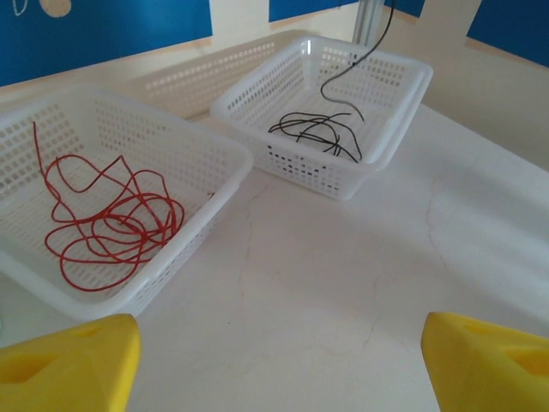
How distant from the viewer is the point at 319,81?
2.326 feet

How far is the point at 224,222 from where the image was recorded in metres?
0.476

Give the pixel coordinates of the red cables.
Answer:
(106, 232)

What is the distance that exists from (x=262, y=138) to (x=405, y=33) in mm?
524

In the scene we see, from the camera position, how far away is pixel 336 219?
48.9 centimetres

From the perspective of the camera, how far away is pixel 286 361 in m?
0.353

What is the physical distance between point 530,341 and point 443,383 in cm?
2.3

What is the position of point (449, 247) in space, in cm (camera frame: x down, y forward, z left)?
(5.8, 46.1, -24.0)

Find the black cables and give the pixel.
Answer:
[318, 133]

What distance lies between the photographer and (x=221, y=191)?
371mm

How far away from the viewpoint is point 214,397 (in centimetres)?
32.8

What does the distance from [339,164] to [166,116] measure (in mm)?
246

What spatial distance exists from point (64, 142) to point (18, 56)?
0.413 feet

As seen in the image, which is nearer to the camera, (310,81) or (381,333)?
(381,333)

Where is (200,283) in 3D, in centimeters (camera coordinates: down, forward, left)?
(9.5, 41.2, 9.1)

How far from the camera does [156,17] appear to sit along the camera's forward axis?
531mm

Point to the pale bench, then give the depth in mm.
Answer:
[343,283], 419 mm

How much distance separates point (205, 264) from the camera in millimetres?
430

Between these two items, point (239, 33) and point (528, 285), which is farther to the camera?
point (239, 33)

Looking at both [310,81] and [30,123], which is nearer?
[30,123]
